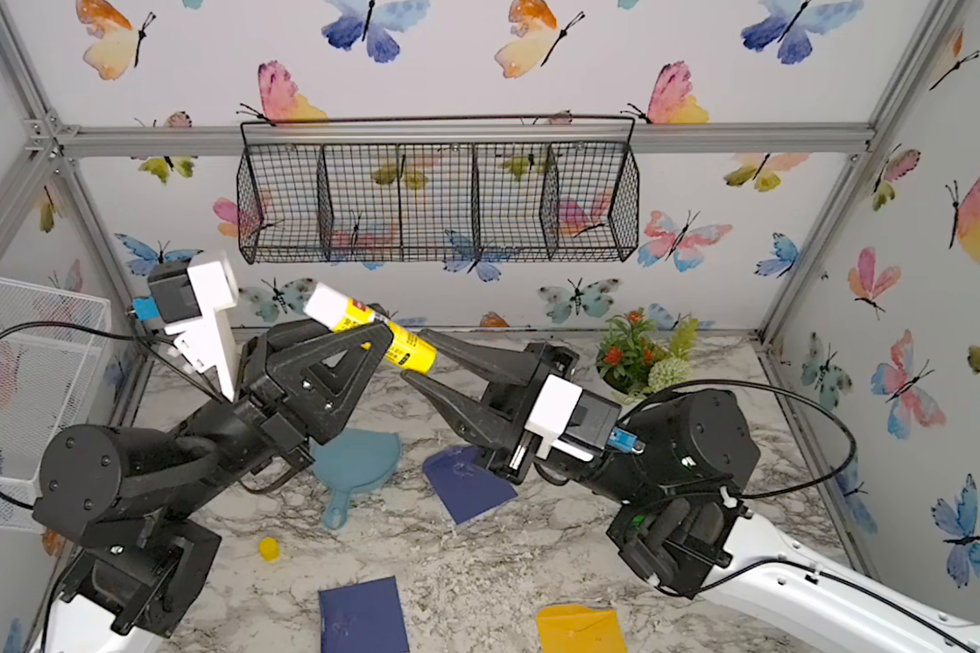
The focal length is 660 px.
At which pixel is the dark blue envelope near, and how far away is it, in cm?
(362, 622), 89.2 cm
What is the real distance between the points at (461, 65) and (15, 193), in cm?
61.5
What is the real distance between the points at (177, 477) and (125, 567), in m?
0.108
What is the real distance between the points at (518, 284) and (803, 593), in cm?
82.6
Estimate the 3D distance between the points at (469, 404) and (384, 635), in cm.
54.8
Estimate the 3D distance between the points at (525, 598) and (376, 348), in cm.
60.4
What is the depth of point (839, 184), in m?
1.020
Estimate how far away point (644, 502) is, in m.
0.499
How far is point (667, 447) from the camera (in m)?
0.427
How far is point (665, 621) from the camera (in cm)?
89.6
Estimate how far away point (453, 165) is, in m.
0.967
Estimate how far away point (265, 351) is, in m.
0.439
